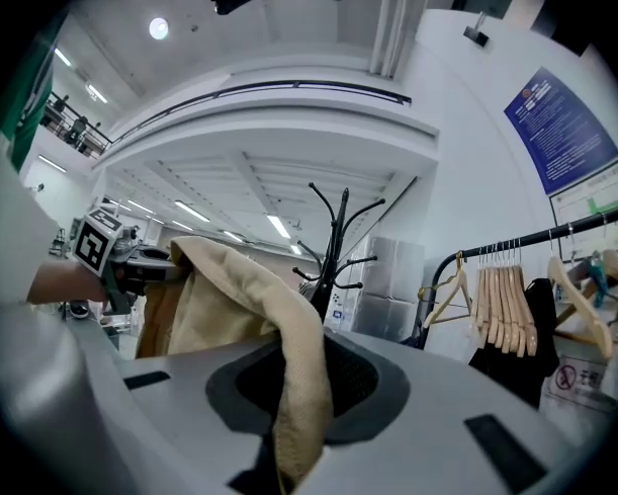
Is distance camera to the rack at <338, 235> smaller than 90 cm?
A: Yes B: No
A
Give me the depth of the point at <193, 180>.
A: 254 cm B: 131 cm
A
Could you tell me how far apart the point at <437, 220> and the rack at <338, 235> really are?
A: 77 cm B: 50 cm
A
